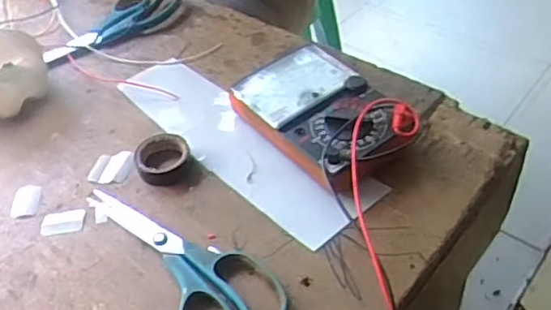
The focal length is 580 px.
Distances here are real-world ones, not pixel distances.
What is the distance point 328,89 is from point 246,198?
12.4 cm

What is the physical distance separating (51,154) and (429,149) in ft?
1.134

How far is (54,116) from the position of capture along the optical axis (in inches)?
22.85

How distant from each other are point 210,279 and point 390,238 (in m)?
0.140

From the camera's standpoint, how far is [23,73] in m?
0.590

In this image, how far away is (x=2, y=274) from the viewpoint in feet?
1.473

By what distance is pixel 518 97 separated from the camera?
1.561m

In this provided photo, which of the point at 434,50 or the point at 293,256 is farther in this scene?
the point at 434,50

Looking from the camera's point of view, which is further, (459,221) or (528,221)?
(528,221)

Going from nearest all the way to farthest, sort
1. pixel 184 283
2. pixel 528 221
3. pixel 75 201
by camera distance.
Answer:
1. pixel 184 283
2. pixel 75 201
3. pixel 528 221

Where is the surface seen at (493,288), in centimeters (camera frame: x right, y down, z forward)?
(44.1, 27.0, 117.3)

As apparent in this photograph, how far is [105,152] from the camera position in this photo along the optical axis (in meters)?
0.538

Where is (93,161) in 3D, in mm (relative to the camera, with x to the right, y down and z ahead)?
(-167, 6, 531)

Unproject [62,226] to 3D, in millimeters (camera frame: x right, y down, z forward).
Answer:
(-176, 59, 478)

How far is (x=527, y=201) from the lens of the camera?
4.435 feet

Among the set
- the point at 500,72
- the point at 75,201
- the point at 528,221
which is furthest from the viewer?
the point at 500,72

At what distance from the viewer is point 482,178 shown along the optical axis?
47.6 cm

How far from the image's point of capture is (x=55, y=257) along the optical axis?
1.498ft

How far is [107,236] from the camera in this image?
467 mm

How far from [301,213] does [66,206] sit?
202 mm

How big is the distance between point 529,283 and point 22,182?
832 mm

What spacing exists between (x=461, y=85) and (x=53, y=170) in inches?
52.86
